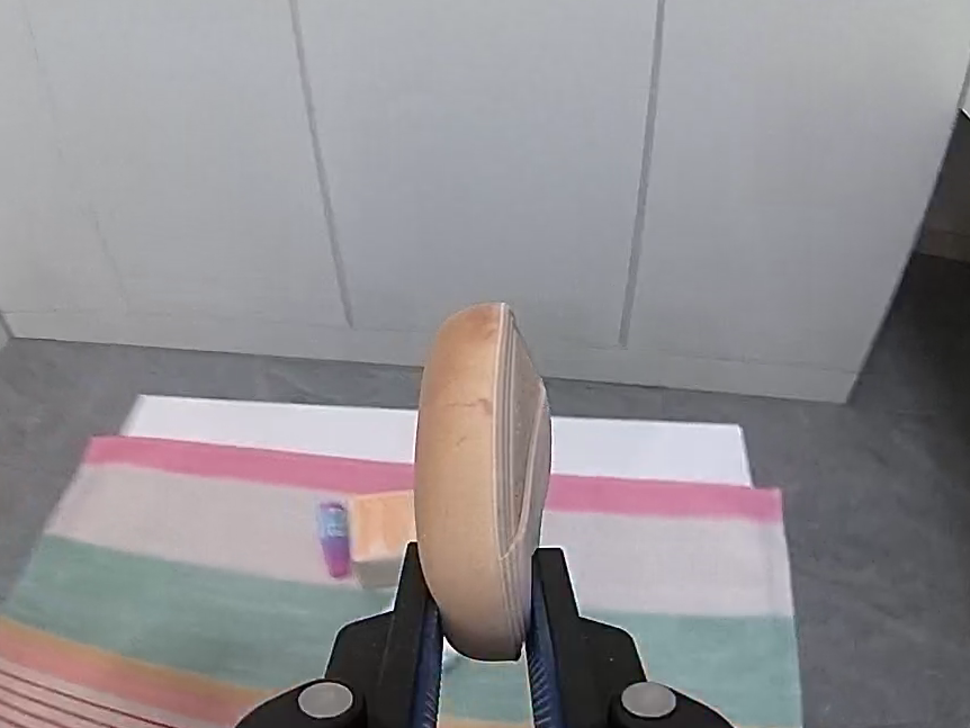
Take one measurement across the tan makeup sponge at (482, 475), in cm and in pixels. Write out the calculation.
True size ≈ 5.7 cm
Edge pixels: (482, 305), (482, 658)
Size in the image = 658 - 305 = 353 px
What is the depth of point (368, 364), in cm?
127.7
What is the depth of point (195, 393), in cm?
124.5
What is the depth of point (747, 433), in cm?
113.0
